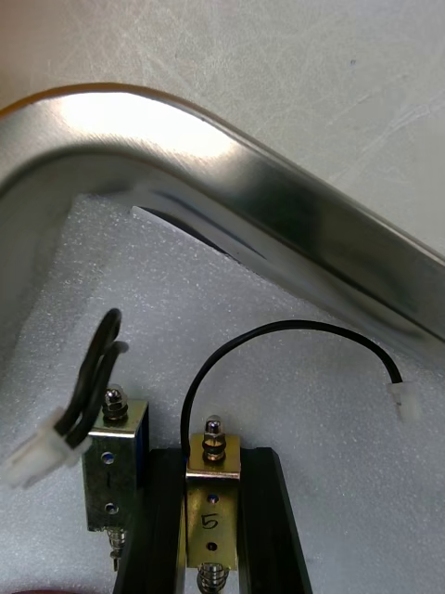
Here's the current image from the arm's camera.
Operator: Tell me the distance from the viewpoint to the spot at pixel (425, 280). Answer in centimetres. Roughly is fine. Spell it out.
Robot: six centimetres
Operator: How far apart, point to point, are the spot at pixel (166, 380) and the spot at pixel (281, 214), in centimetres? Roughly is fine. Spell it out.
Robot: six centimetres
Operator: In this photo, does the spot at pixel (247, 344) lie less than 4 centimetres from the point the shot was taken from? Return a boolean.
Robot: false
Operator: Which of the two, the spot at pixel (406, 291) or the spot at pixel (382, 398), is further from the camera?
Robot: the spot at pixel (382, 398)
Operator: Tell me the distance from the viewpoint to the spot at pixel (166, 380). Answer in centimetres. Roughly is fine. Spell it out.
Robot: ten centimetres
Operator: Give me the range from the camera to the spot at pixel (281, 214). Answer in centimetres. Roughly is fine. Spell it out.
Robot: six centimetres
Operator: The spot at pixel (45, 278): more than 20 centimetres from the lens or not? Return a boolean.
Robot: false
